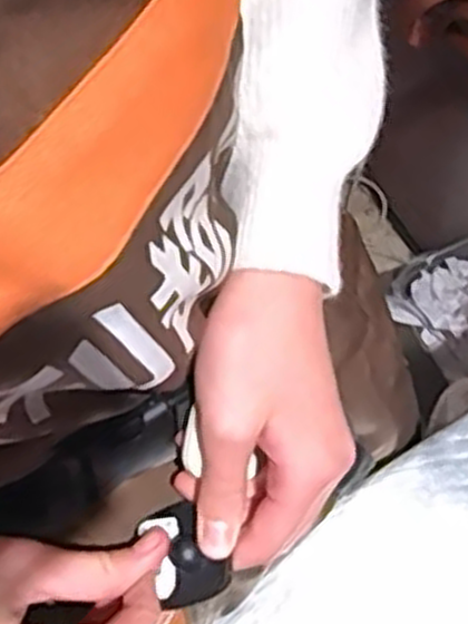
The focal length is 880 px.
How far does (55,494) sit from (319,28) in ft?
0.734

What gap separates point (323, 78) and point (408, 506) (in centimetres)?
31.3

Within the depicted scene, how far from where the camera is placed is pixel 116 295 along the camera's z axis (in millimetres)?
242

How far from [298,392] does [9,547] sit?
12.4 centimetres

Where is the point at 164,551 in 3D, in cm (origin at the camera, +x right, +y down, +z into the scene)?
(-2.8, 9.9, 37.8)

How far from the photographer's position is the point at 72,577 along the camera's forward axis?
36.1cm

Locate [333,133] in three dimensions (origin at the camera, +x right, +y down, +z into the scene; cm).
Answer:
(4.4, -7.8, 37.7)

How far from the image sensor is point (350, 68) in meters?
0.383

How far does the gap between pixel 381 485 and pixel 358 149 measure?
275 millimetres

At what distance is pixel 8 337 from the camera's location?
0.230m

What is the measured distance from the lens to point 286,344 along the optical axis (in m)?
0.350

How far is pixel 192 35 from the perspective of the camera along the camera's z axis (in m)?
0.220

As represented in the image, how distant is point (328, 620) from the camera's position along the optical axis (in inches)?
22.09

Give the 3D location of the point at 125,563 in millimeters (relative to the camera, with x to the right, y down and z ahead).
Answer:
(-43, 102, 370)

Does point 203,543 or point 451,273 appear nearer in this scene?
point 203,543

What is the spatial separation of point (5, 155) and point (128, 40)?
0.039 metres

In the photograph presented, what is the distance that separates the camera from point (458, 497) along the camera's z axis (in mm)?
572

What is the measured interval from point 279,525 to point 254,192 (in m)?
0.136

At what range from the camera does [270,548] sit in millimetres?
365
